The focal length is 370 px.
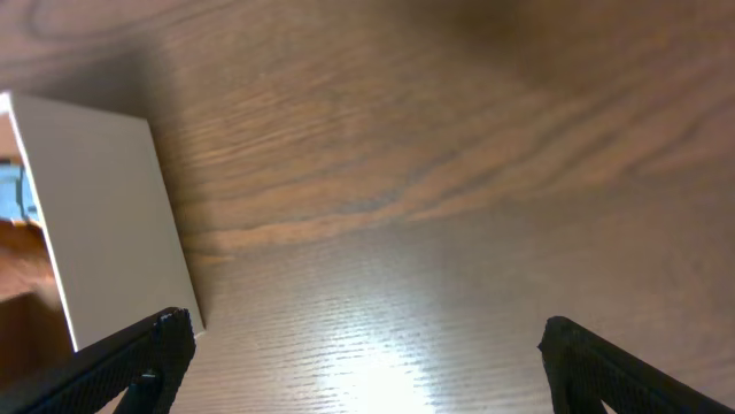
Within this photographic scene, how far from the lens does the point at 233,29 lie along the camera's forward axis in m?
0.29

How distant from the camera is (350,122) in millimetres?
274

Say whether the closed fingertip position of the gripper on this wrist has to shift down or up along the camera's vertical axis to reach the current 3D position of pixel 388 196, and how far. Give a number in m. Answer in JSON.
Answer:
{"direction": "up", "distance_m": 0.042}

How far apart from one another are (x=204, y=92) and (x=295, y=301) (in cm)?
18.3

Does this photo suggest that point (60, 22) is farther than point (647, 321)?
Yes

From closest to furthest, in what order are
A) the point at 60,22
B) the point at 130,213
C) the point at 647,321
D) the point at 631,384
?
1. the point at 631,384
2. the point at 647,321
3. the point at 130,213
4. the point at 60,22

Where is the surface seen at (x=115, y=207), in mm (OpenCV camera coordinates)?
(-177, 2, 262)

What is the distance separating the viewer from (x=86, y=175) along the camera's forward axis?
0.25 meters

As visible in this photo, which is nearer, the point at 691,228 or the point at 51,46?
the point at 691,228

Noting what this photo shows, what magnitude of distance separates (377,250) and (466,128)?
0.11 metres

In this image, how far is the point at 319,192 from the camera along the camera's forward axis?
0.28 meters

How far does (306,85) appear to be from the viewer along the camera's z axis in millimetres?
280

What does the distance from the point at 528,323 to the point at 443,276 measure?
0.07m

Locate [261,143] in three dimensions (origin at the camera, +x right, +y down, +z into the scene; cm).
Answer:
(-8.0, -4.9, 29.1)

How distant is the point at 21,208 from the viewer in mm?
258

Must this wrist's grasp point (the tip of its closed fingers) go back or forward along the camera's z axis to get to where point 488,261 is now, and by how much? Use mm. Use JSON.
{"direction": "forward", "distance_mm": 163}

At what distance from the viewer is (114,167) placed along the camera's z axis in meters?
0.27

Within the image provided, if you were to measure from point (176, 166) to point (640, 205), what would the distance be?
34.2cm

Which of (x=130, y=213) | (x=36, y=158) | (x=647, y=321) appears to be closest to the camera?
(x=36, y=158)

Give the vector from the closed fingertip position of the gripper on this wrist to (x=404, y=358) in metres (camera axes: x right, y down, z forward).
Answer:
(0.030, 0.078, 0.179)

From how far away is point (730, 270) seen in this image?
226 mm

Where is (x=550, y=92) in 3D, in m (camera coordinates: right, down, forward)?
(0.123, -0.074, 0.244)

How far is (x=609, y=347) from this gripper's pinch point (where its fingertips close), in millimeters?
54

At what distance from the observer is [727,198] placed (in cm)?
22.5

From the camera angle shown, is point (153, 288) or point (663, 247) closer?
point (663, 247)

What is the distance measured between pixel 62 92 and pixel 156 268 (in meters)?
0.19

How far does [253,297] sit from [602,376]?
0.27m
